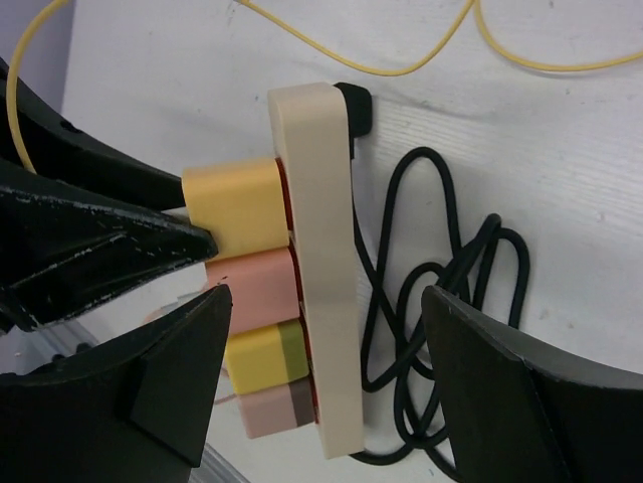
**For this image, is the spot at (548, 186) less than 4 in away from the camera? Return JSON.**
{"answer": false}

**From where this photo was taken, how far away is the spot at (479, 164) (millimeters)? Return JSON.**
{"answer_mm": 257}

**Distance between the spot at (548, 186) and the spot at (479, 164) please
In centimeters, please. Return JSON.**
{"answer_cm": 4.3}

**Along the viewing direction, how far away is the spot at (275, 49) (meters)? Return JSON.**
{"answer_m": 0.341}

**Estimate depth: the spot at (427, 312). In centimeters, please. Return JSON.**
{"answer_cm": 14.1}

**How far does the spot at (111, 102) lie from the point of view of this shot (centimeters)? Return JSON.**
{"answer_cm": 48.0}

